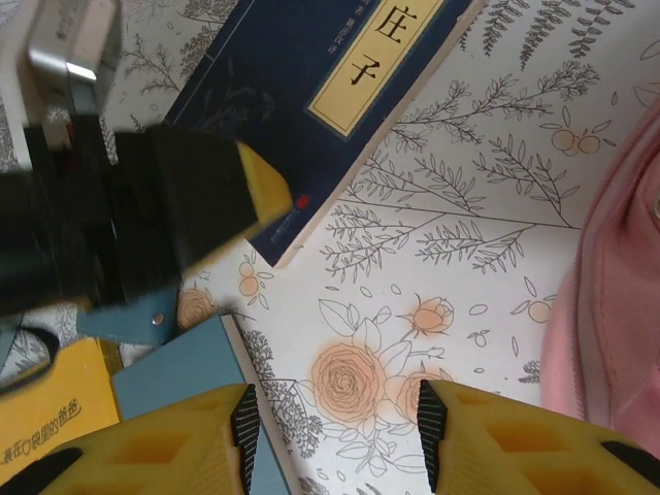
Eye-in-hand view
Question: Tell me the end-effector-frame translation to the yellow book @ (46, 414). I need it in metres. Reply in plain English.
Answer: 0.195 m left, 0.145 m down and 0.129 m forward, relative to the hand.

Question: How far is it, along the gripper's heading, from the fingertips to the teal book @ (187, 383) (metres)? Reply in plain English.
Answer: Approx. 0.105 m.

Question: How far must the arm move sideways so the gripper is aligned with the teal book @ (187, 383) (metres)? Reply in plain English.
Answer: Something like 0.083 m left.

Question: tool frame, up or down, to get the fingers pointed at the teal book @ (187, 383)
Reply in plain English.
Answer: For pointing at the teal book @ (187, 383), the required vertical shift in the tool frame is down.

